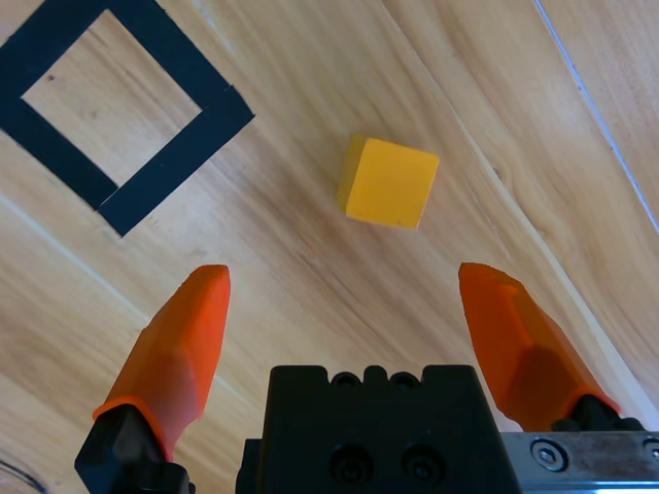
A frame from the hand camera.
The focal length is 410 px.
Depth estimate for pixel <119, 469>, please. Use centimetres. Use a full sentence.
The depth of pixel <119, 469> is 7.7 cm.
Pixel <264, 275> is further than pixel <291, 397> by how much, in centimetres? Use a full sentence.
Relative to pixel <291, 397>, pixel <264, 275> is further back by 17.2 cm.
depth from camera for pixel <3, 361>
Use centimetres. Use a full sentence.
From where the picture was taken, pixel <3, 361> is about 24.4 cm away.
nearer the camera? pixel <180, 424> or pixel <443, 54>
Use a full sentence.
Depth-wise, of pixel <180, 424> and pixel <443, 54>, the nearer is pixel <180, 424>.
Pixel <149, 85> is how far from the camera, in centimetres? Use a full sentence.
Pixel <149, 85> appears at a camera distance of 20.6 cm.
